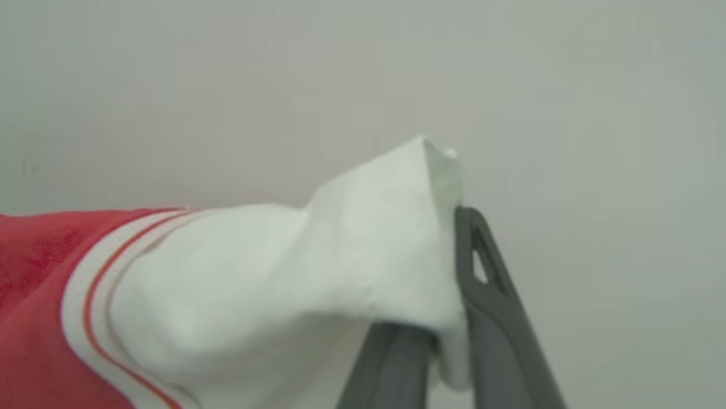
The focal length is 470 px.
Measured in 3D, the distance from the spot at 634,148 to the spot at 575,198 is 5.3 cm.
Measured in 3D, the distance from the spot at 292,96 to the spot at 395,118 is 7.8 cm.
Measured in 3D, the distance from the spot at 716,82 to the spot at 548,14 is 12.1 cm.
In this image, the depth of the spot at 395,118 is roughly 33.9 cm.
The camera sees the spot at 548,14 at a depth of 28.9 cm.
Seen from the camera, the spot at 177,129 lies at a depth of 38.9 cm.
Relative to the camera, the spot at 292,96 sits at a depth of 35.5 cm.
